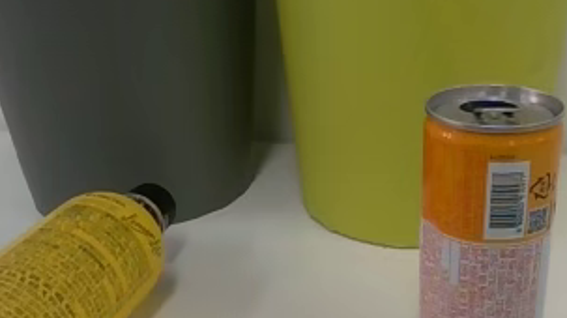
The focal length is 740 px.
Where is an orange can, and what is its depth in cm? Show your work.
Position in the image: (489, 251)
Opposite edges: (419, 251), (546, 255)
Span in pixels = sqrt((546 - 419)**2 + (255 - 251)**2) = 127 px
Physical span ~ 4.9 cm
Distance = focal length * physical span / span in pixels = 740 * 4.9 / 127 = 28.6 cm
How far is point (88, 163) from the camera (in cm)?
45.1
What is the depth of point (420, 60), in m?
0.390
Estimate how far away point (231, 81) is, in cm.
47.2
